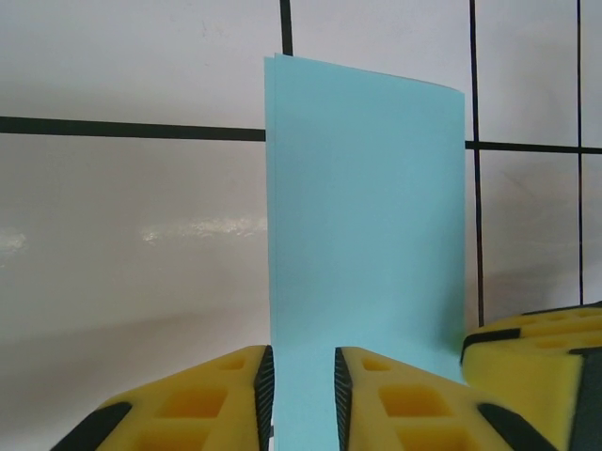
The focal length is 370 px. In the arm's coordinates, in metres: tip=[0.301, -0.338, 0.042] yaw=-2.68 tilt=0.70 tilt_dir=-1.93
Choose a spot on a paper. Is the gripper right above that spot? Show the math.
Paper: at (367, 150)
Where the gripper would land: (251, 331)
Error right in the picture ~ 0.048 m
Error up in the picture ~ 0.063 m
Picture right, in the arm's axes = (cos(yaw), sin(yaw)) = (cos(-2.68), sin(-2.68)) = (-0.895, -0.445)
Picture up, in the arm's axes = (-sin(yaw), cos(yaw)) = (0.445, -0.895)
Move = error right * picture right + error up * picture up = 0.048 * (-0.895, -0.445) + 0.063 * (0.445, -0.895) = (-0.015, -0.078) m
New position = tip + move = (0.301, -0.338) + (-0.015, -0.078) = (0.286, -0.416) m
Distance to move = sqrt((-0.015)**2 + (-0.078)**2) = 0.079 m
Lined up (within 0.02 m)? 0.079 >= 0.02, so no
